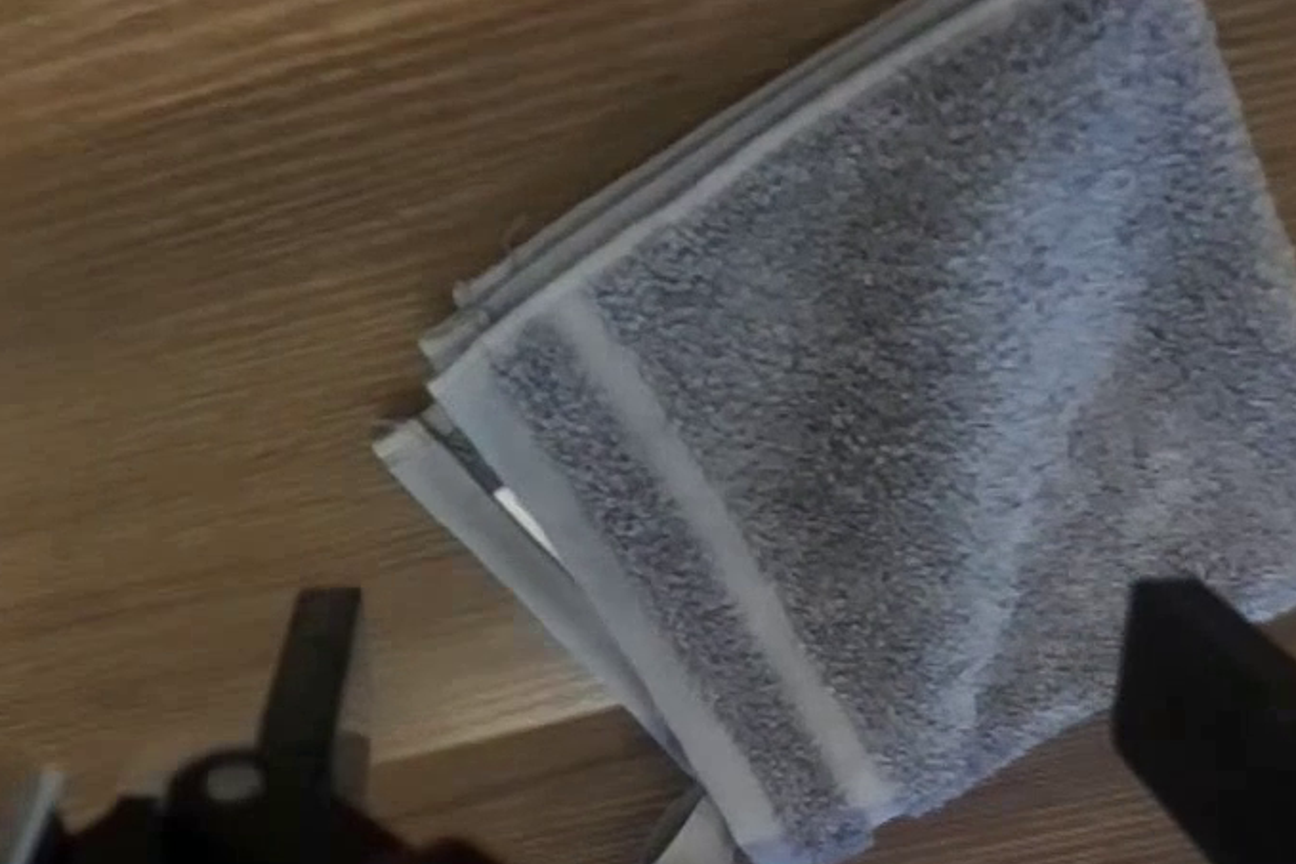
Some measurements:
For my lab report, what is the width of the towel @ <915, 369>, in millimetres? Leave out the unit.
192

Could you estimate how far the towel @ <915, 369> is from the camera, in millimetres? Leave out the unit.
319

